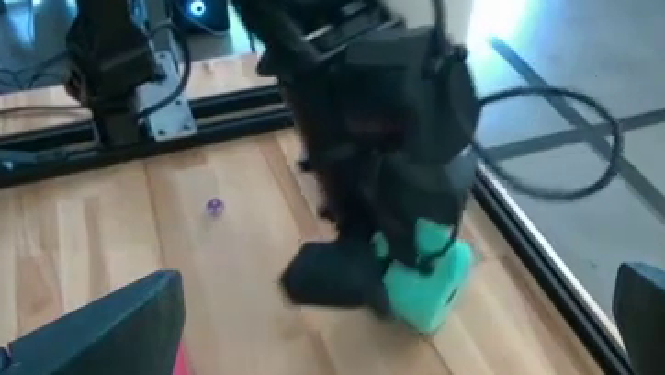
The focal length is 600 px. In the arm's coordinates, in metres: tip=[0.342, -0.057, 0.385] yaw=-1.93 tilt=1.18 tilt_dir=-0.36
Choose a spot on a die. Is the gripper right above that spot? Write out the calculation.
Die: pixel (427, 285)
Where the gripper would land: below the picture
Error right in the picture ≈ 0.049 m
Error up in the picture ≈ 0.261 m
Picture right, in the arm's axes = (cos(yaw), sin(yaw)) = (cos(-1.93), sin(-1.93)) = (-0.352, -0.936)
Picture up, in the arm's axes = (-sin(yaw), cos(yaw)) = (0.936, -0.352)
Move = error right × picture right + error up × picture up = 0.049 × (-0.352, -0.936) + 0.261 × (0.936, -0.352) = (0.227, -0.138) m
Target = tip + move = (0.342, -0.057) + (0.227, -0.138) = (0.569, -0.195) m
Distance to move = √(0.227² + (-0.138)²) = 0.266 m
Lined up (within 0.02 m)? 0.266 ≥ 0.02, so no
